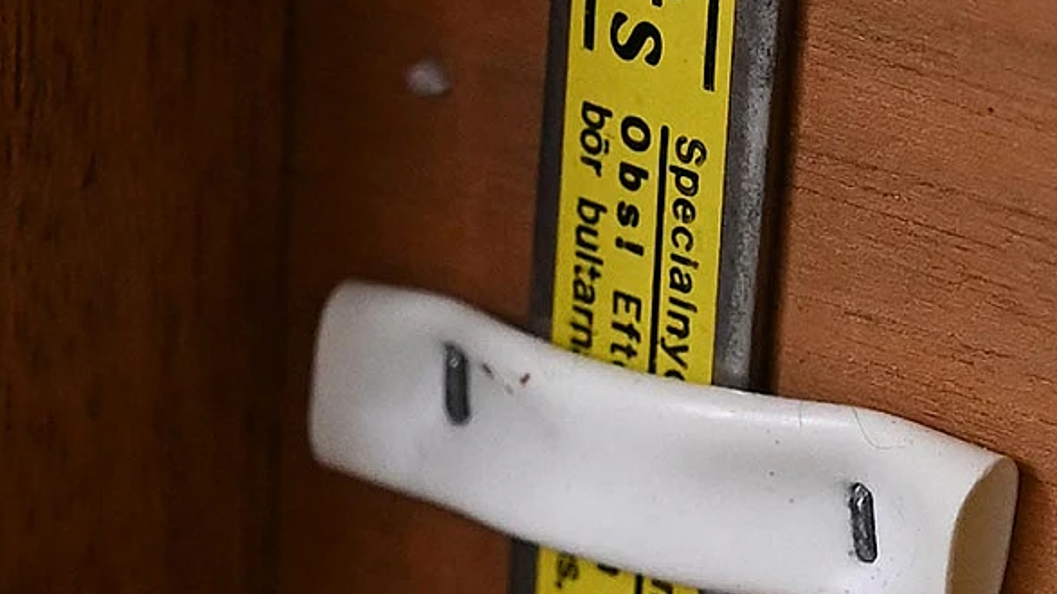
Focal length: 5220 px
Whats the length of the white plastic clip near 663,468 4.3 cm
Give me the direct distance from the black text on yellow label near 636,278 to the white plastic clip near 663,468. 1.2 cm
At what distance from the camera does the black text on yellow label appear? 31.7 cm
